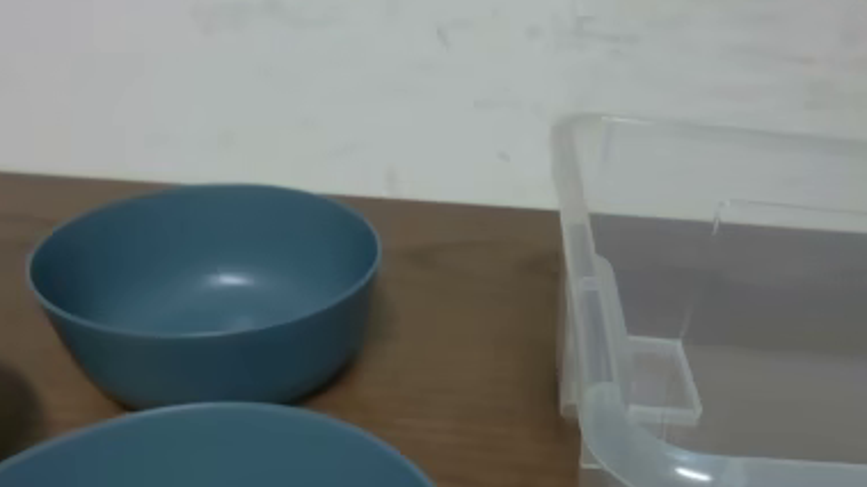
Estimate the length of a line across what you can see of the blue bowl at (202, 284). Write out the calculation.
True size ≈ 15.2 cm
Edges: (40, 301), (370, 289)
Size in pixels = √((370 − 40)² + (301 − 289)²) = 330 px
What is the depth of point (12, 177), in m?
0.580
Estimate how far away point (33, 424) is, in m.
0.347
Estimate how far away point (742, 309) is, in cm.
43.0
